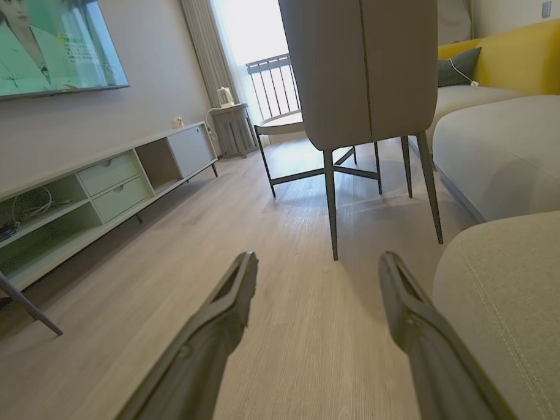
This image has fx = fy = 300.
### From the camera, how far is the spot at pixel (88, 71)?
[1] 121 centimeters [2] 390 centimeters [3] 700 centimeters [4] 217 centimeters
4

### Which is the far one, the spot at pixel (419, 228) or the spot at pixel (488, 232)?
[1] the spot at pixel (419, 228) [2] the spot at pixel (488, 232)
1

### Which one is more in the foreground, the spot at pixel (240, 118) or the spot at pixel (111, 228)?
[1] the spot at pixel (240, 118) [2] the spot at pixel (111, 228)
2

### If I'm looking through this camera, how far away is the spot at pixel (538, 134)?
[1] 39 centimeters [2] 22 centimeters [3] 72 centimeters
3

